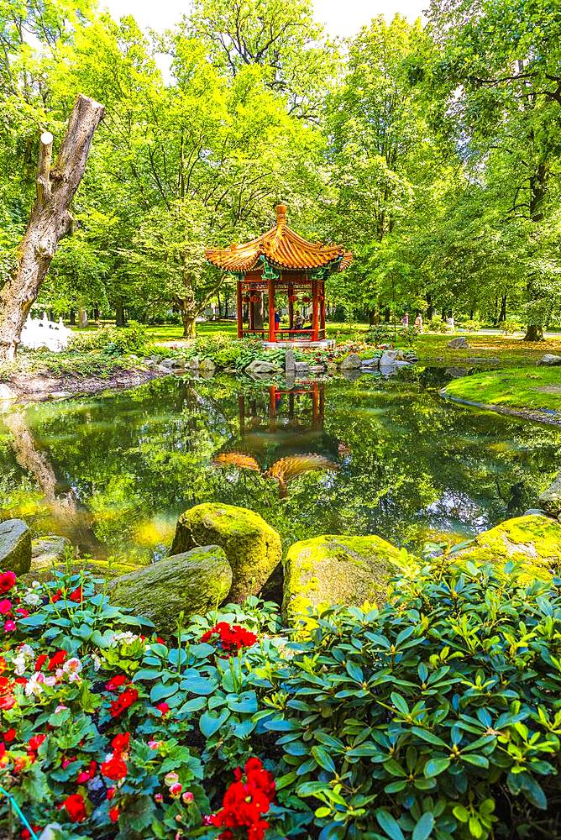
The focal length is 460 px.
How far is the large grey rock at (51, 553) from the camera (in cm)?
368.0
